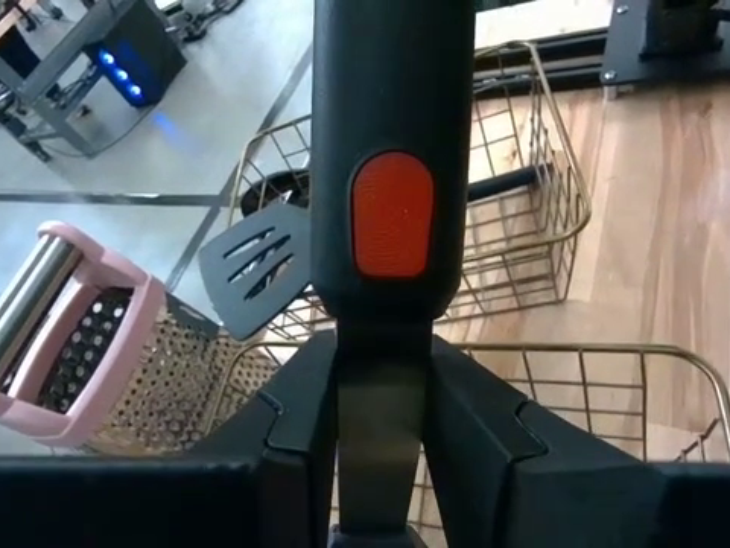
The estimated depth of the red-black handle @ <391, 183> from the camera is 8.0 cm.
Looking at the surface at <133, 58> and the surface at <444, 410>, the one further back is the surface at <133, 58>.
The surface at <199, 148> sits 262.6 cm from the camera.
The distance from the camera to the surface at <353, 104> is 7.8 cm.
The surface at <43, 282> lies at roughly 27.3 cm from the camera.
